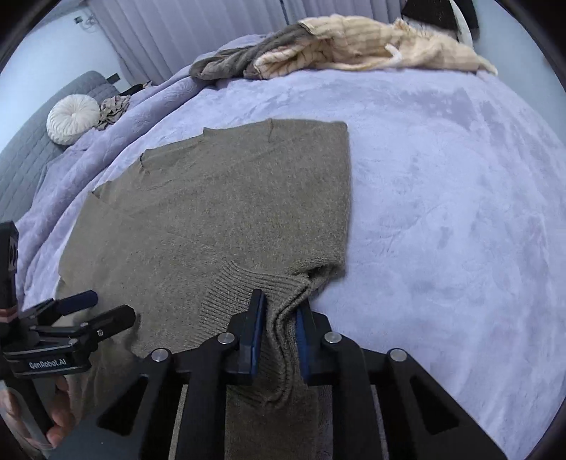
**Question:** ok so pixel (324,317) and pixel (265,287), which one is further away from the camera in this shot
**Answer:** pixel (265,287)

**Question:** How far does pixel (316,230) lie from the point of view of this shot in cm? Number only.
**Answer:** 14.4

**Question:** how much further is pixel (104,217) than pixel (361,160) from the cam
I need it in cm. Number only.
**Answer:** 7.3

**Question:** Can you tell how far pixel (452,196) is from the camera in cm? Number only.
**Answer:** 13.6

**Question:** 39 cm — is pixel (333,149) closer than that to the camera? Return a boolean.
**Answer:** true

**Question:** Estimate the real-world distance between pixel (265,287) and pixel (324,317). I need it in cm. Number only.
**Answer:** 4.3

